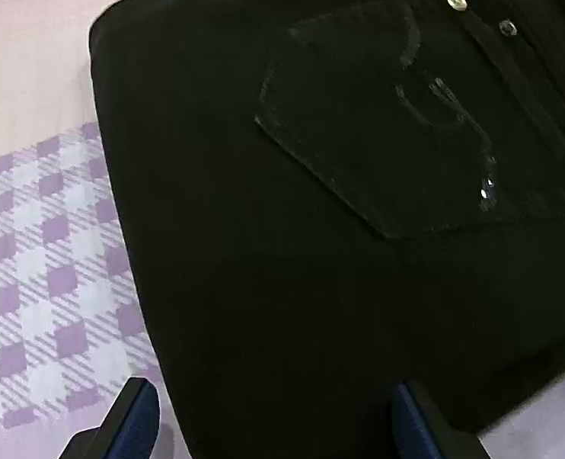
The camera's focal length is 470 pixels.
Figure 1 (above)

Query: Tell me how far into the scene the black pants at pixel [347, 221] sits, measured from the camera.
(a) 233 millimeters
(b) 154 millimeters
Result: b
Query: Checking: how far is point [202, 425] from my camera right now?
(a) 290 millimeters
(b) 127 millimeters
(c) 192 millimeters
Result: b
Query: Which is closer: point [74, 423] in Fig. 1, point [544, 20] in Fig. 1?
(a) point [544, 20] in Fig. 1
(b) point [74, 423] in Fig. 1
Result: b
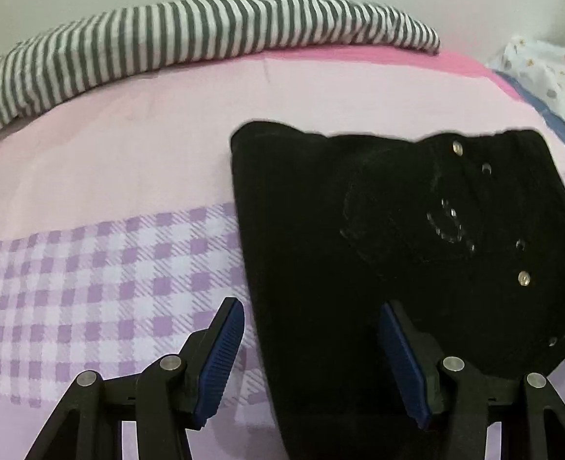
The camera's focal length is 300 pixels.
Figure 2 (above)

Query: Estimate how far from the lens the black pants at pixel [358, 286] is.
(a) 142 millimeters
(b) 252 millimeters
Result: a
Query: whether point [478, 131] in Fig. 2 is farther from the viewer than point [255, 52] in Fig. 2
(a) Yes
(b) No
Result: b
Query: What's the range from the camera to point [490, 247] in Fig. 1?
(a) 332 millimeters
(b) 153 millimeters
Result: b
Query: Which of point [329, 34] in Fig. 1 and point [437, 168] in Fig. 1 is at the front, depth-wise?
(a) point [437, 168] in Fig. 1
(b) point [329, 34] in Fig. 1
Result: a
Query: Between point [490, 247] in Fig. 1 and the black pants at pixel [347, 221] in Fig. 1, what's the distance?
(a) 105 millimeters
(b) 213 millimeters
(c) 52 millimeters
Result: c
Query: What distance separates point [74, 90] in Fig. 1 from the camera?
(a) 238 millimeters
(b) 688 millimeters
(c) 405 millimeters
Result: a
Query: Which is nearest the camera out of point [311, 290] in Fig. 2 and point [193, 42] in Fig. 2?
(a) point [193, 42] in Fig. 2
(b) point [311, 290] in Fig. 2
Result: b
